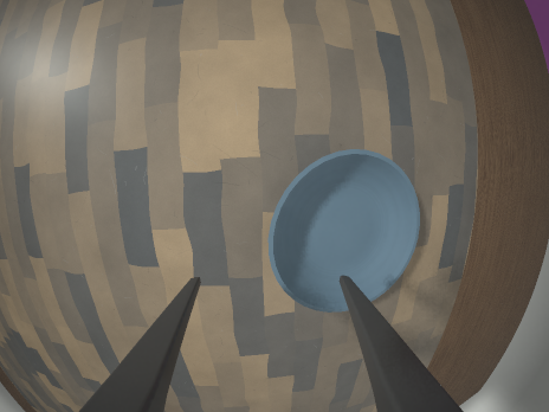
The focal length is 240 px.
From where the picture was taken, point (121, 311) is about 159 millimetres away.
Along the camera's viewing axis, the bowl near (343, 229) is 168 millimetres out.
The distance from the camera to point (515, 226) is 1538 millimetres.
In terms of distance to the camera, between point (231, 98) and point (439, 185) the larger belongs to point (439, 185).
The estimated distance from the bowl near (343, 229) to point (231, 98) is 120 millimetres.
